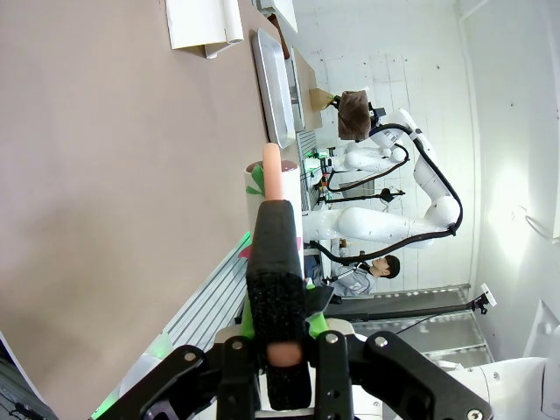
The distance between the camera and the point at (419, 50) comes out to 3.49 meters.
The distance between the camera and the point at (182, 148) comes out to 0.43 meters.
In this photo, of the point at (498, 61) and the point at (524, 88), the more distant one is the point at (498, 61).
Between the point at (390, 73) and the point at (101, 193), the greater distance from the camera belongs to the point at (390, 73).
